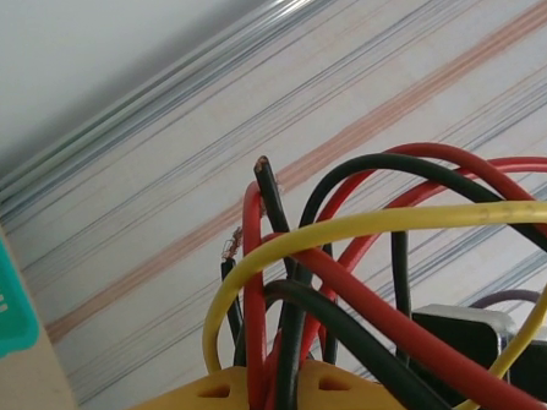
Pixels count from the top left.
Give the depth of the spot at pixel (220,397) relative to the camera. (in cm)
7.7 centimetres or so.
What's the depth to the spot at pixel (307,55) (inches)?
30.9 inches from the camera.
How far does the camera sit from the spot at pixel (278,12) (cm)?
About 80.7 centimetres.
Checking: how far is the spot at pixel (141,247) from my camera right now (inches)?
Close to 29.8 inches.
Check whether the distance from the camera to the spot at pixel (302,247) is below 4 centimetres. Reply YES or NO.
NO.
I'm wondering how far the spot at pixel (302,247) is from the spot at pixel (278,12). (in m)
About 0.800 metres.
